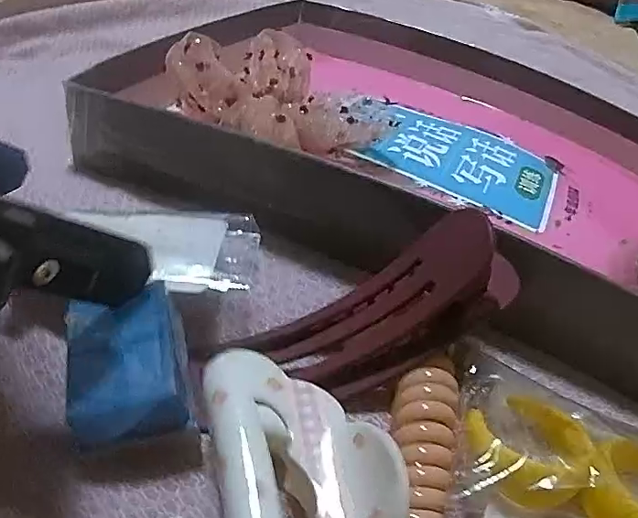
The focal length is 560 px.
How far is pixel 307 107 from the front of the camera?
0.247m

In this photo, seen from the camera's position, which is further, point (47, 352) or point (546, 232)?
point (546, 232)

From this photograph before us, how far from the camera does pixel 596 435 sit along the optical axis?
136 millimetres

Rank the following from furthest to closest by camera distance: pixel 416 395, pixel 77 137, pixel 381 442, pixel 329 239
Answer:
pixel 77 137 > pixel 329 239 > pixel 416 395 > pixel 381 442

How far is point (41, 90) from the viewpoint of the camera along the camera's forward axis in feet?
1.000

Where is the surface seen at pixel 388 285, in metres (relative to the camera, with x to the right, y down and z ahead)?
(0.020, 0.007, 0.162)

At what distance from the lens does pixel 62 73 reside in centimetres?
32.3

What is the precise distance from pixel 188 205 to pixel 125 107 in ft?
0.156

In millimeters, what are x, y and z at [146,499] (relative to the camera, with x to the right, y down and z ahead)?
(-43, 57, 124)

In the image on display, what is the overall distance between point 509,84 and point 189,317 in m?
0.287

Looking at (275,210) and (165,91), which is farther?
(165,91)

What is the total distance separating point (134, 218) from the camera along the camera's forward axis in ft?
0.578

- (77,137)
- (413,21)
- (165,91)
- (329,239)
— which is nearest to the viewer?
(329,239)

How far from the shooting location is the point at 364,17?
0.375 metres

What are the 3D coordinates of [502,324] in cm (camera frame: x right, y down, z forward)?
(6.2, 2.0, 18.4)

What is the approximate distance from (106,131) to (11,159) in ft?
0.151

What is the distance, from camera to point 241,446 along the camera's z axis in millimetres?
114

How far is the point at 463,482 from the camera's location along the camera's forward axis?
4.96 inches

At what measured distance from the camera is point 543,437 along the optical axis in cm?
13.5

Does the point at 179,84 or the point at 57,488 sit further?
the point at 179,84

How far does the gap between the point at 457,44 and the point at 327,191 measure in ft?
0.759

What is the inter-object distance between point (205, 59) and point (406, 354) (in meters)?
0.163

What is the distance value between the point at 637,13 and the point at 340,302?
3.769 feet
